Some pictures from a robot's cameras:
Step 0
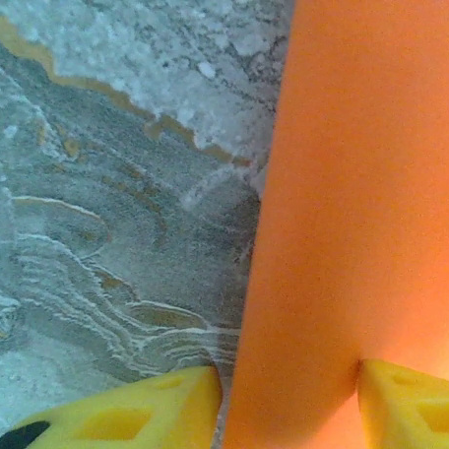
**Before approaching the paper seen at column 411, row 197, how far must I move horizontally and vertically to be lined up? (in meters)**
0.025 m right; 0.046 m up

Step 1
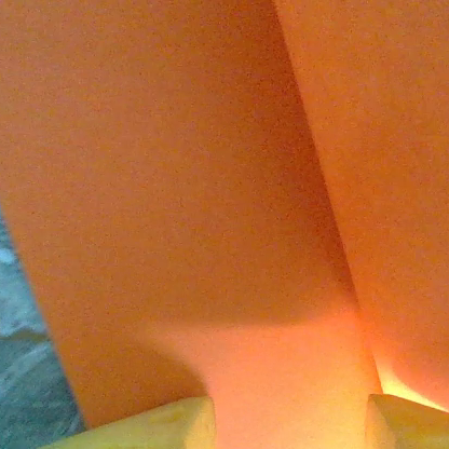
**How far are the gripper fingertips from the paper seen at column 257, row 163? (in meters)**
0.055 m

